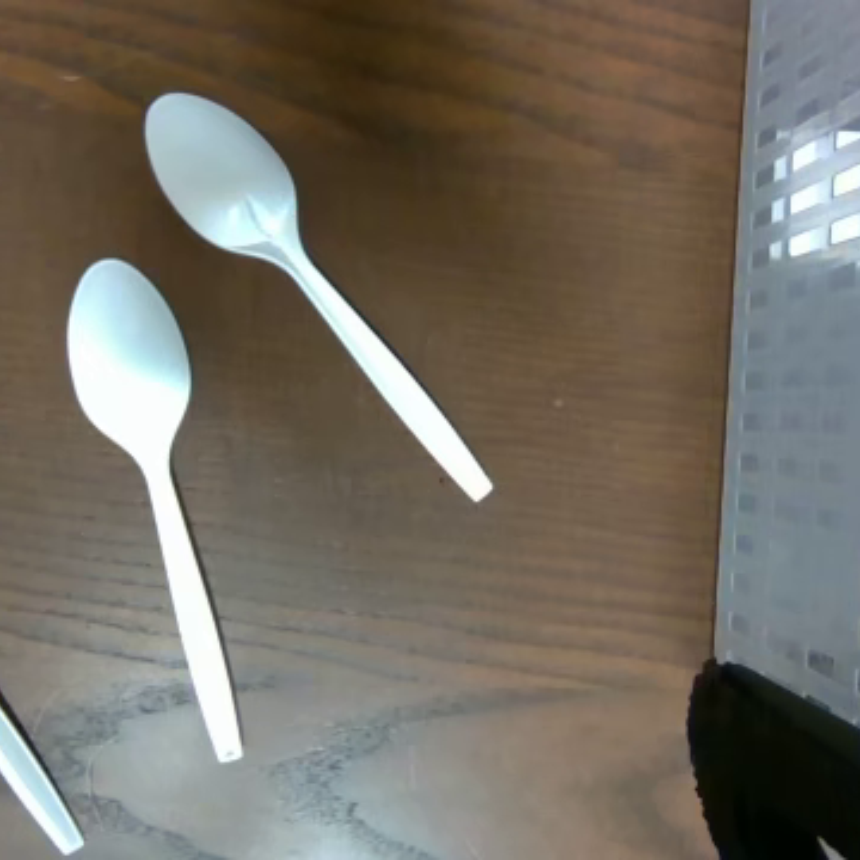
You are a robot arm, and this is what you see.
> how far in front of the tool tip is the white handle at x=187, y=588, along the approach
13.5 cm
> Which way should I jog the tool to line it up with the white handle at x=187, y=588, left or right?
Left
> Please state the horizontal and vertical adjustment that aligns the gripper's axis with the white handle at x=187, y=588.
4.3 cm to the left, 8.7 cm down
